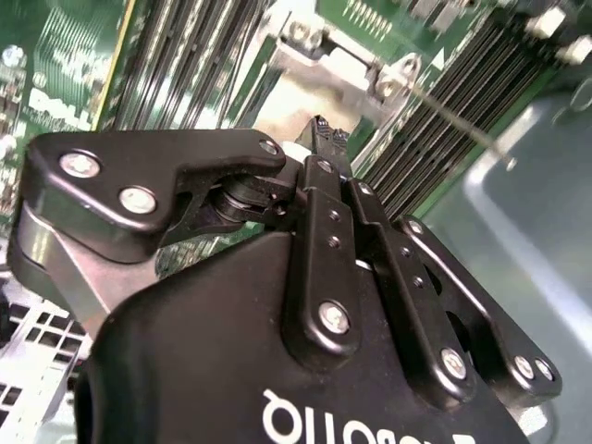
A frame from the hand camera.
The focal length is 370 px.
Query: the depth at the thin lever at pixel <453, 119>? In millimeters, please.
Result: 177mm
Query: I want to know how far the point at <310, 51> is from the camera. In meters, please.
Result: 0.154m
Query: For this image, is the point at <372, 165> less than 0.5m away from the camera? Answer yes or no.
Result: Yes
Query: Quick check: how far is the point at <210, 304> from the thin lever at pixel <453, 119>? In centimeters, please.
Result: 15.8cm
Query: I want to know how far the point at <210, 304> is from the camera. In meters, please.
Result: 0.066m
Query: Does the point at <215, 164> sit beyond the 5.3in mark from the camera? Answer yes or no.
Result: No
